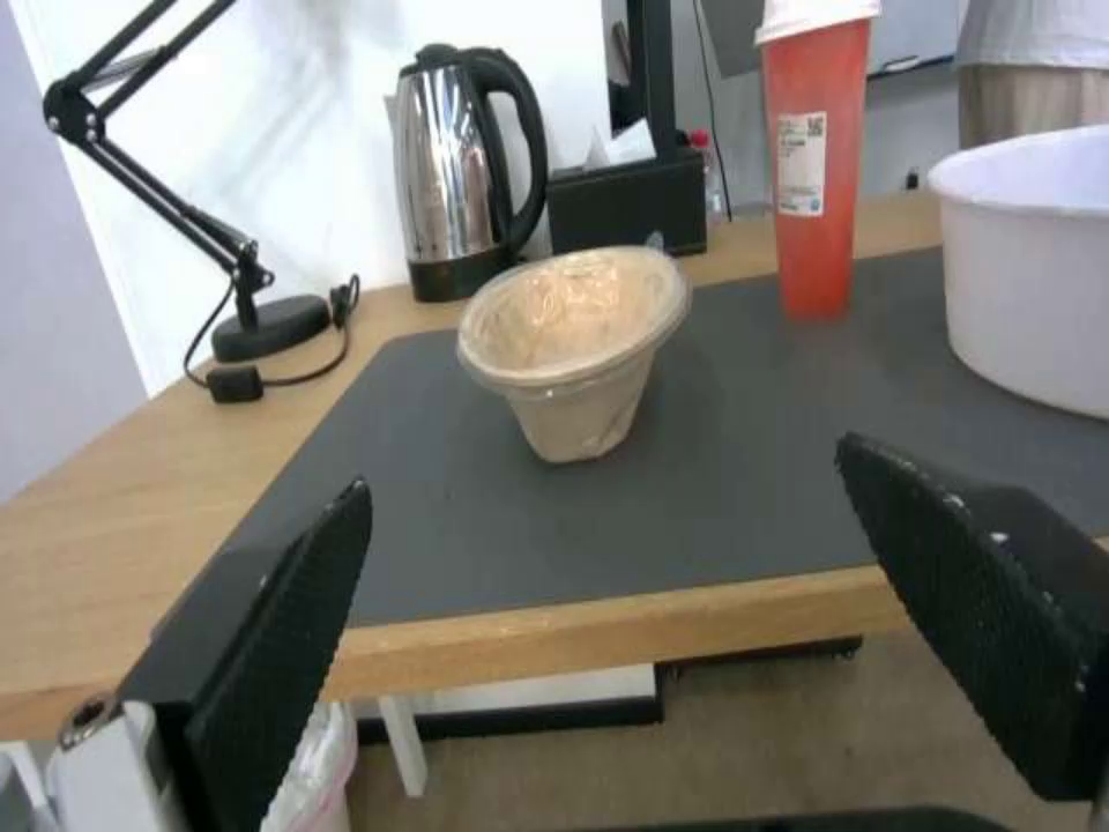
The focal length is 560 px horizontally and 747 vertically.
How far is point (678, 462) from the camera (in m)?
0.349
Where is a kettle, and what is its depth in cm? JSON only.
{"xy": [463, 232], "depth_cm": 76.0}
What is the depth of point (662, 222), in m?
0.748
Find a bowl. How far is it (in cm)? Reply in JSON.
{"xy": [564, 333], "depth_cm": 45.3}
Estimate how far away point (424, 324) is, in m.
0.712
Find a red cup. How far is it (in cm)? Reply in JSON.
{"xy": [814, 71], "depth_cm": 41.7}
